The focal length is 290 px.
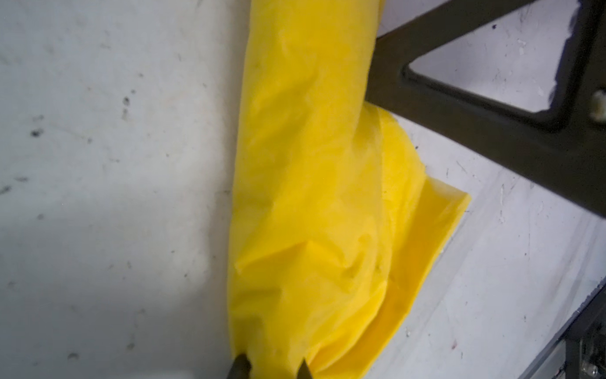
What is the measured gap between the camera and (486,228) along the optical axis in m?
0.185

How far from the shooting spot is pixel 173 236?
81 mm

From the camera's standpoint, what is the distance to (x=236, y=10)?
88mm

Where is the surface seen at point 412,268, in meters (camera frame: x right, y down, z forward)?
(0.044, 0.030, 0.125)

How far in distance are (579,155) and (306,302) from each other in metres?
0.075

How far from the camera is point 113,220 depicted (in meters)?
0.071

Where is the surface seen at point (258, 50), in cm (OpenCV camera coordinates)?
(-1.2, -3.4, 7.8)

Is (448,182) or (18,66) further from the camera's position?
(448,182)

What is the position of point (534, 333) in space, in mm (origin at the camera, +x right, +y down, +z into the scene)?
(171, 101, 237)

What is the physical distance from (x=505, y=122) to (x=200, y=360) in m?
0.111

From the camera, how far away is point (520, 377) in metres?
0.231

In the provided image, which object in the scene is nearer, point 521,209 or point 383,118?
point 383,118

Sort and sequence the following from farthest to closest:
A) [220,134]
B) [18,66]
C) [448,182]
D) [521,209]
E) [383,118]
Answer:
[521,209]
[448,182]
[383,118]
[220,134]
[18,66]

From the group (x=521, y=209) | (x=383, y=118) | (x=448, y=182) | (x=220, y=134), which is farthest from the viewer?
(x=521, y=209)

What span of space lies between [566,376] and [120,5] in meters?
0.402

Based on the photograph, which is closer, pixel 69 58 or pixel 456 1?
pixel 69 58

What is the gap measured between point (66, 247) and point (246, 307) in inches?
1.86

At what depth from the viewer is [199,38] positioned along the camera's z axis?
0.082 m

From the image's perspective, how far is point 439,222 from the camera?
12.8 cm

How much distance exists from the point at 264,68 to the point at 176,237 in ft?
0.163

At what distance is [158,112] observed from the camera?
76 mm

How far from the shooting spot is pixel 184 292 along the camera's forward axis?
0.274 feet

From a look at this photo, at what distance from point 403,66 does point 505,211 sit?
0.469 feet
